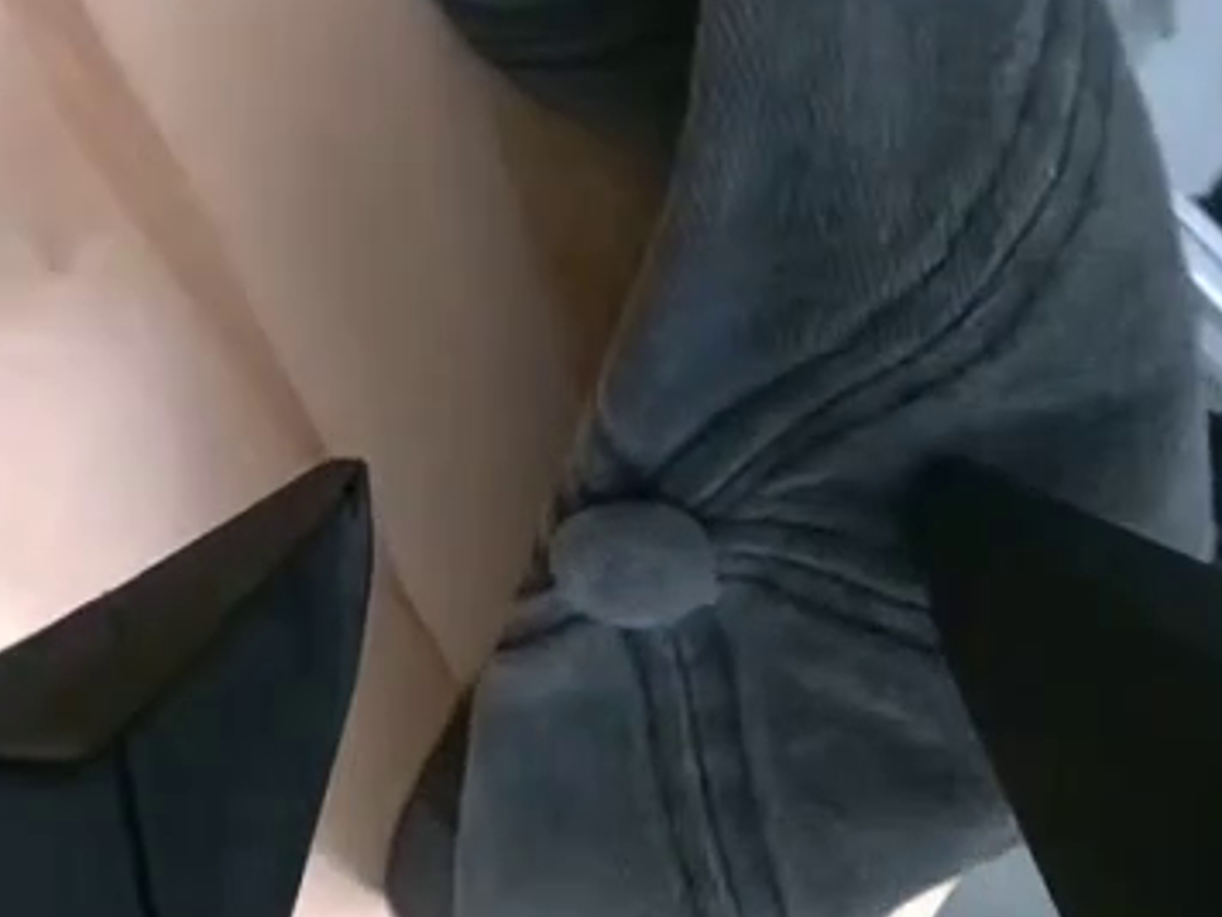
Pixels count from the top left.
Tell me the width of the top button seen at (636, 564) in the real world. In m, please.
0.016 meters
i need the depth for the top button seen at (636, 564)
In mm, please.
104 millimeters
